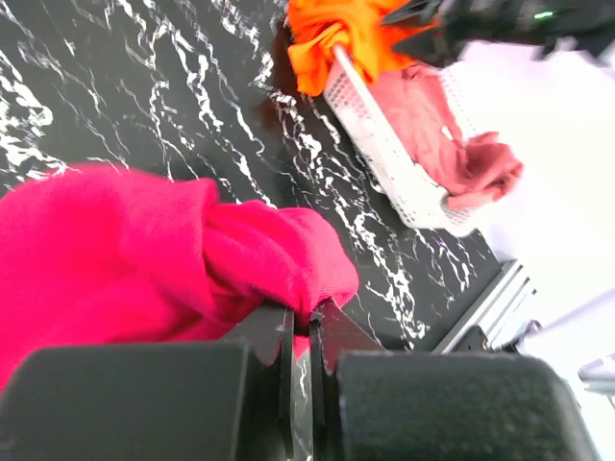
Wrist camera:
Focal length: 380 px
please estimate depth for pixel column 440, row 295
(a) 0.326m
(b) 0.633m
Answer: (b)
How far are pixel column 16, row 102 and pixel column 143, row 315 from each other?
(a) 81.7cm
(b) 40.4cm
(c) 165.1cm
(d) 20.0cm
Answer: (b)
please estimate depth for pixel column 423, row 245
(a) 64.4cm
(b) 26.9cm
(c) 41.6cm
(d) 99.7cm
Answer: (a)
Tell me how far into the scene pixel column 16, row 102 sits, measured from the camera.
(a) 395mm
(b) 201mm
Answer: (a)
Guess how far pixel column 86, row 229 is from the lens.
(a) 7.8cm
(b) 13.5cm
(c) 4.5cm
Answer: (b)
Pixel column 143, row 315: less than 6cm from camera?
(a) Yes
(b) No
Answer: (b)
